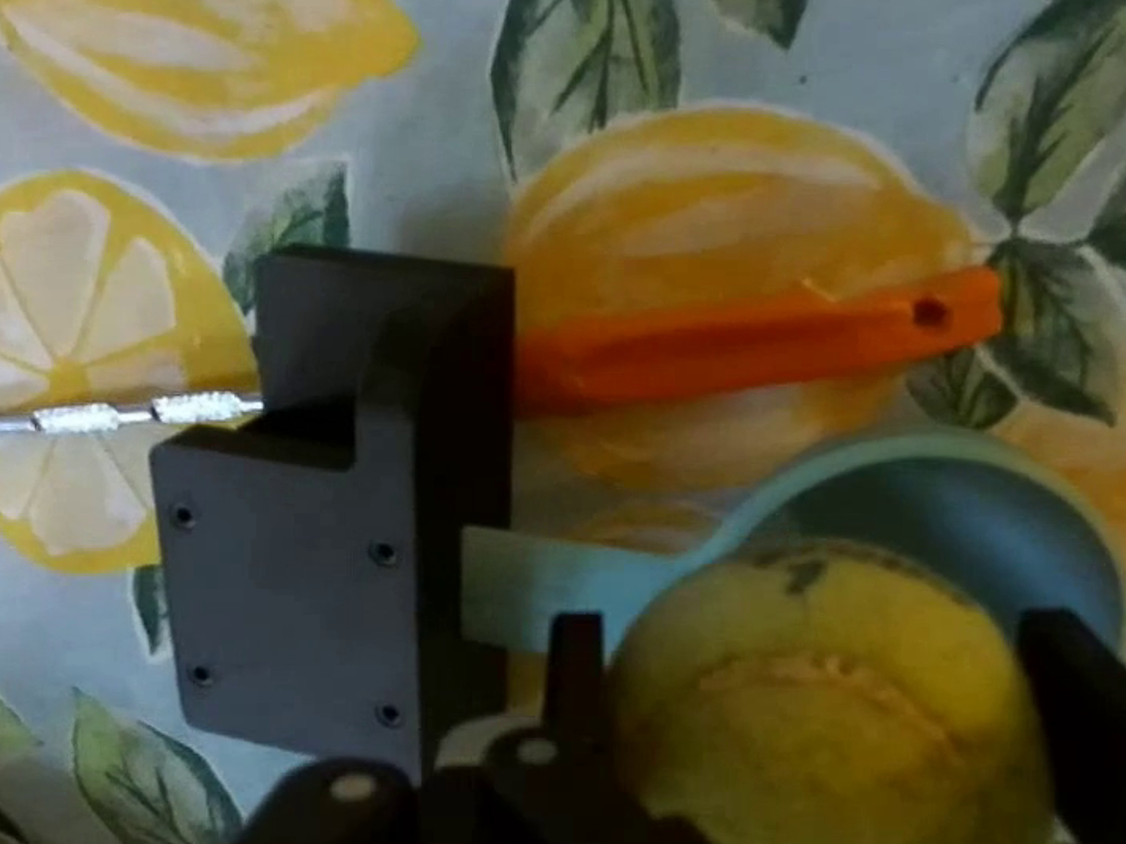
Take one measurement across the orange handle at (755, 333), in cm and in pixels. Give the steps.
True size ≈ 1.5 cm
Opposite edges: (751, 301), (762, 386)
Apparent size = √((762 - 751)² + (386 - 301)²) = 86 px
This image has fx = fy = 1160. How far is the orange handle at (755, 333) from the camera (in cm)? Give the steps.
Distance from the camera = focal length × true size / apparent size = 1160 × 1.5 / 86 = 20.2 cm
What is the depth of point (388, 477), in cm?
17.0
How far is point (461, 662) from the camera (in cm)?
20.1
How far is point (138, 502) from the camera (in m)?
0.242
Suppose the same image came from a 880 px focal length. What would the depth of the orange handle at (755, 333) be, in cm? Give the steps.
Distance from the camera = focal length × true size / apparent size = 880 × 1.5 / 86 = 15.3 cm
